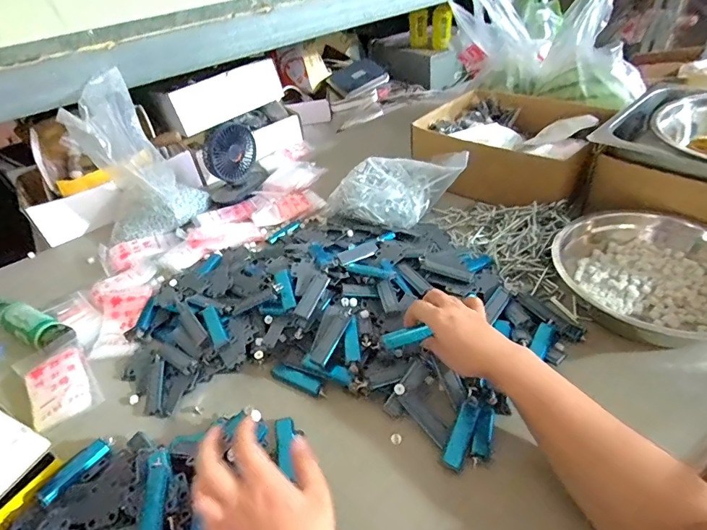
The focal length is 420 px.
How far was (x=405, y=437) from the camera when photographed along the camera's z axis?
1.582 ft

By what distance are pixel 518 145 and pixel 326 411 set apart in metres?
0.66

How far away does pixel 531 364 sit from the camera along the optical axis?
1.387ft

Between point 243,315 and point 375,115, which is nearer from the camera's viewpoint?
point 243,315

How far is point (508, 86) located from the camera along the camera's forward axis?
964 millimetres

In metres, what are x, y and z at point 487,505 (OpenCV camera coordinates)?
(0.135, 0.243, 0.422)

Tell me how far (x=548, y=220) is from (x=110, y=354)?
28.31 inches

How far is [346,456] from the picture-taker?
1.556ft

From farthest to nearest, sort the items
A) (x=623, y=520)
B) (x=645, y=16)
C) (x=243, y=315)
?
1. (x=645, y=16)
2. (x=243, y=315)
3. (x=623, y=520)

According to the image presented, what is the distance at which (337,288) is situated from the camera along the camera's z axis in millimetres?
611

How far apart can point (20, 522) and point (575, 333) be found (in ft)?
2.18

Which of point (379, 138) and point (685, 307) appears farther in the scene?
point (379, 138)

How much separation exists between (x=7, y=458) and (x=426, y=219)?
0.68 metres

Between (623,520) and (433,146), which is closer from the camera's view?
(623,520)

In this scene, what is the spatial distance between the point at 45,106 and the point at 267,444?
2.510ft

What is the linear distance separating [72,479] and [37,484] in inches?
1.73

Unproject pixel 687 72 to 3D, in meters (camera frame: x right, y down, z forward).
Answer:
(0.826, -0.476, 1.032)

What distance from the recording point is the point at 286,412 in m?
0.52

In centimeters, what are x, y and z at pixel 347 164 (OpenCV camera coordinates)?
(-1.9, -31.7, 131.1)

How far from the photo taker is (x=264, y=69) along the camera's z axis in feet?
3.49

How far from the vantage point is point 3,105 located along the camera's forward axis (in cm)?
75.2

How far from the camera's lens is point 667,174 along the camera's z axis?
1.997ft

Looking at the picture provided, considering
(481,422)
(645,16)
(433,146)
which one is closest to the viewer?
(481,422)
